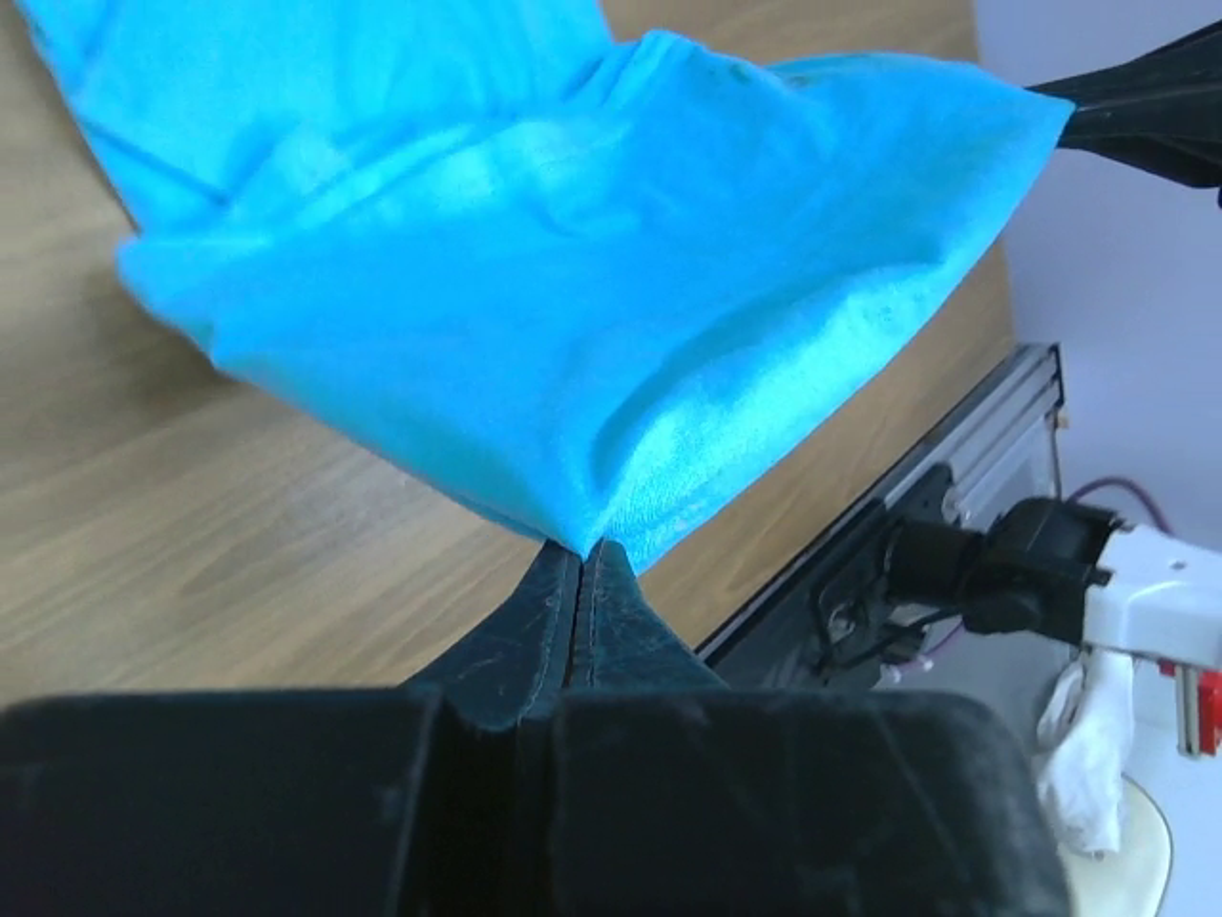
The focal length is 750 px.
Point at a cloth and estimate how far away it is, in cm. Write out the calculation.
Location: (1083, 734)
Edge pixels: (1039, 746), (1126, 756)
Apparent size = √((1126 - 1039)² + (756 - 746)²) = 88 px
Real size ≈ 8.6 cm
Distance = focal length × real size / apparent size = 750 × 8.6 / 88 = 73.3 cm
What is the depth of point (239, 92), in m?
0.25
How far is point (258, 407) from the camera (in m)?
0.27
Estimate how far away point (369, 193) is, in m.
0.27
